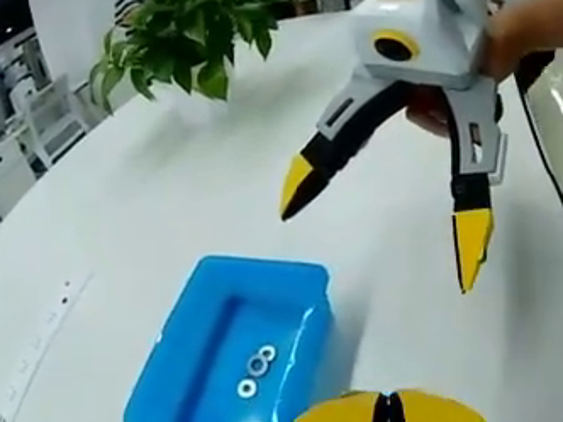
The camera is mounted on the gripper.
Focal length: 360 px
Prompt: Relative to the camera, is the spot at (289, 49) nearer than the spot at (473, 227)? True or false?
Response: false

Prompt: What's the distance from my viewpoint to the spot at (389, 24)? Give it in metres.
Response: The camera is 0.168 metres from the spot at (389, 24).

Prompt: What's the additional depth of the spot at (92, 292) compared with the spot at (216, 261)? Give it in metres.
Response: Something like 0.104 metres.

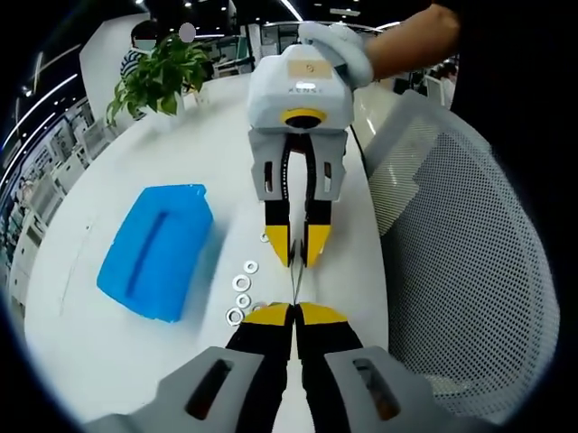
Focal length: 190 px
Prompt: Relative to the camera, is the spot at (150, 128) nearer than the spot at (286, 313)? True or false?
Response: false

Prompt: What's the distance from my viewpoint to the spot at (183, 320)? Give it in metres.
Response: The camera is 0.160 metres from the spot at (183, 320).

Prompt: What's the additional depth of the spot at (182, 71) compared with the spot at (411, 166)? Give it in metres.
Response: Something like 0.137 metres.

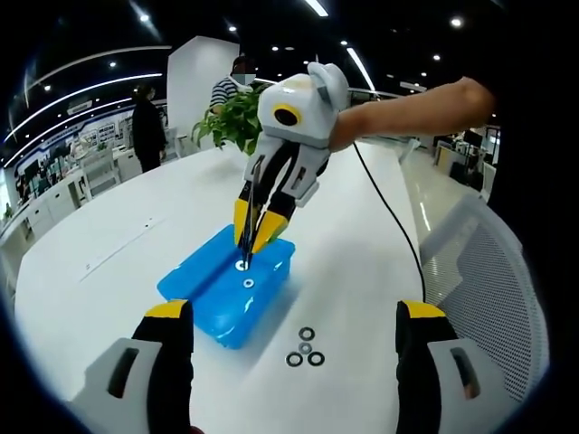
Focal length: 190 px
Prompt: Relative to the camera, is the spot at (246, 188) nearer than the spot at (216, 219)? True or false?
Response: true

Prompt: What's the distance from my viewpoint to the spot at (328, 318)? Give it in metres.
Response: The camera is 0.221 metres from the spot at (328, 318).

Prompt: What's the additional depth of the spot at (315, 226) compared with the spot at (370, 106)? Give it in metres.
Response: Something like 0.192 metres.

